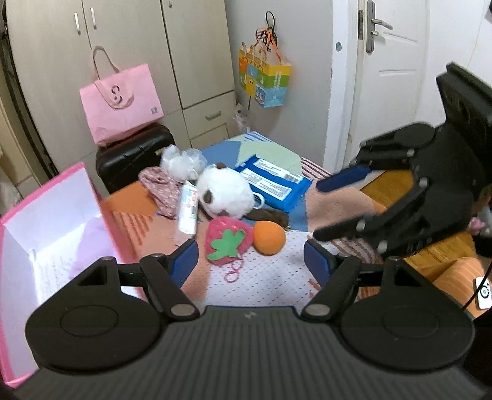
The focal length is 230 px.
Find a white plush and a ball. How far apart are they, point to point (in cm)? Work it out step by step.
White plush: pixel (228, 186), depth ≈ 29.8 cm
Ball: pixel (269, 235), depth ≈ 27.4 cm
Gap in the image plane ≈ 7.8 cm
Depth gap = 29.8 - 27.4 = 2.4 cm
Total distance = √(gap in the image plane² + depth gap²) = √(7.8² + 2.4²) = 8.2 cm
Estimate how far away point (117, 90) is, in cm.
74.8
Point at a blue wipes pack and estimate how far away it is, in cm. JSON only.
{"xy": [282, 188], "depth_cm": 35.3}
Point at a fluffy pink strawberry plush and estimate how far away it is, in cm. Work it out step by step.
Pixel: (228, 238)
Edge pixels: (219, 265), (235, 219)
Size in the image = √((235 - 219)² + (265 - 219)²) = 49 px
Physical size ≈ 6.1 cm
Depth = focal length × physical size / size in the image = 230 × 6.1 / 49 = 28.6 cm
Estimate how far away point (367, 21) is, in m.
0.586
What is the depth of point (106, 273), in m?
0.072
